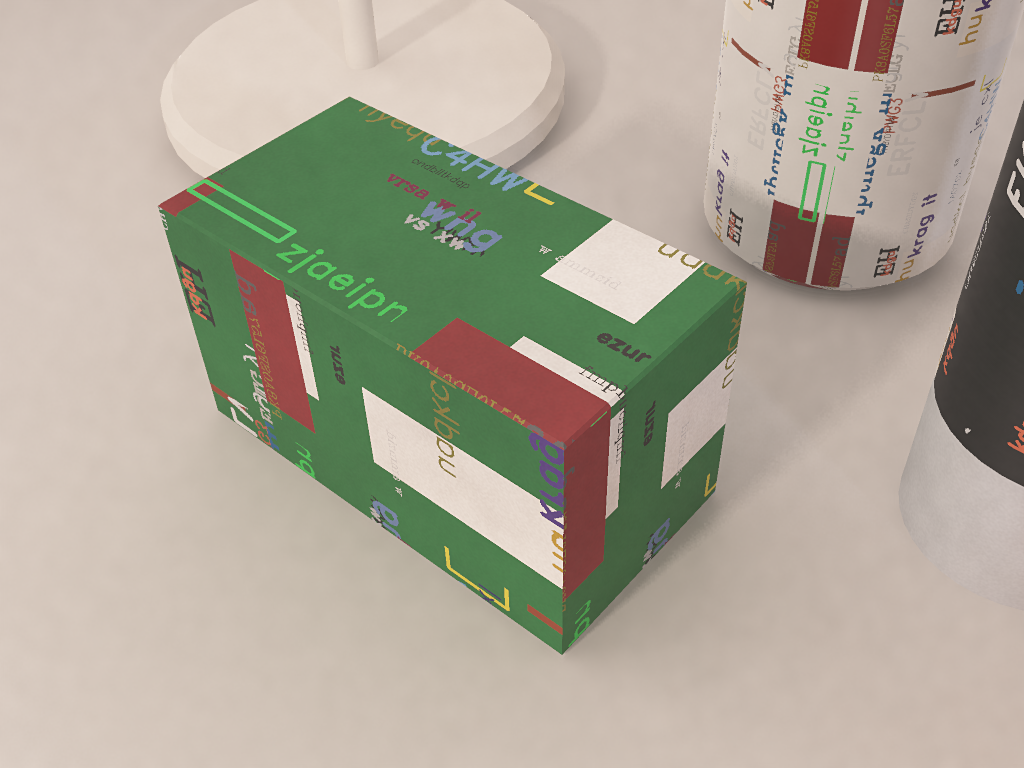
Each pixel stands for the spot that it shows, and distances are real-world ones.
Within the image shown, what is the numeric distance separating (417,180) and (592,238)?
0.158 ft

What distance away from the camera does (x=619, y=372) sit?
9.06 inches

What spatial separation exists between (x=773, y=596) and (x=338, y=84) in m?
0.250

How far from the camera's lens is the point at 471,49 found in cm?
43.6

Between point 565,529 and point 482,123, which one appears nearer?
point 565,529

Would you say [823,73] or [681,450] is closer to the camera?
[681,450]

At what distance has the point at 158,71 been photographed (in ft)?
1.531

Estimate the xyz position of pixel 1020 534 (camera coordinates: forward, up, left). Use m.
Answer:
(0.257, -0.034, -0.114)

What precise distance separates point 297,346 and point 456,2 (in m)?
0.246

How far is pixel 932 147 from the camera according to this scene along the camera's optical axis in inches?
12.48

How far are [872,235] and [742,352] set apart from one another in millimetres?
51

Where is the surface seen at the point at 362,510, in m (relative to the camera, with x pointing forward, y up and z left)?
(0.297, -0.033, 0.039)

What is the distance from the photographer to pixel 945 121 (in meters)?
0.312

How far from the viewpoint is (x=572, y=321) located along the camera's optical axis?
242 mm

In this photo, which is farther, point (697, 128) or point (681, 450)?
point (697, 128)

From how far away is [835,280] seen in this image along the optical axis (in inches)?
13.69

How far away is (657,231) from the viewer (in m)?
0.382

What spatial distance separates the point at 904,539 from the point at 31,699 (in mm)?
213

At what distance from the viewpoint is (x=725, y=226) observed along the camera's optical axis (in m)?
0.362

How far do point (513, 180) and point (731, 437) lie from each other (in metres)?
0.095

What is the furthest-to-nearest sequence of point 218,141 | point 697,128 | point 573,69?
1. point 573,69
2. point 697,128
3. point 218,141

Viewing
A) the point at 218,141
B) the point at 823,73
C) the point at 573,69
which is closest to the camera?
the point at 823,73

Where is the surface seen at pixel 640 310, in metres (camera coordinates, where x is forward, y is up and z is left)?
(0.244, 0.016, -0.027)
